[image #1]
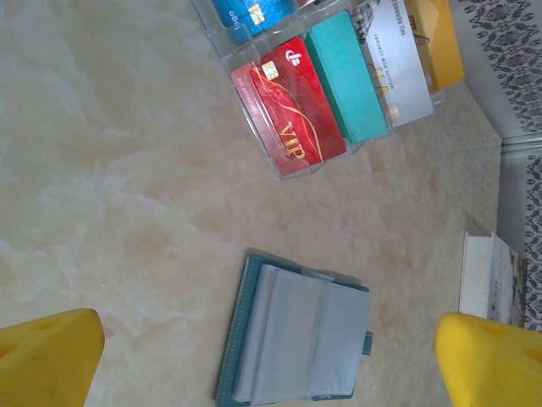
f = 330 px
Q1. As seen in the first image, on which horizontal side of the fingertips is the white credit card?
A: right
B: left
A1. A

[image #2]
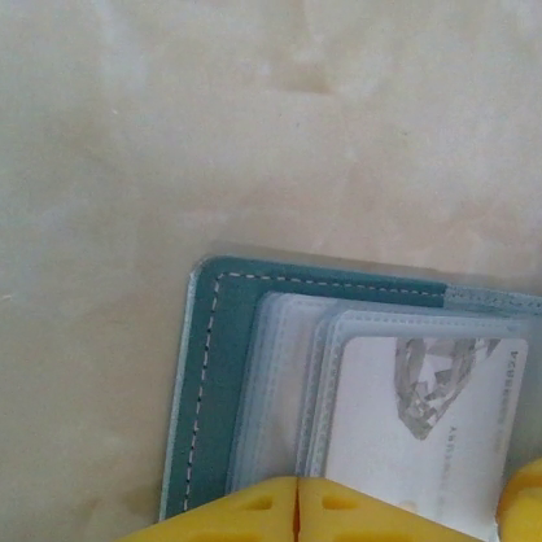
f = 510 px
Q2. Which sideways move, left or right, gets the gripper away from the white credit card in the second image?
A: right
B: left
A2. B

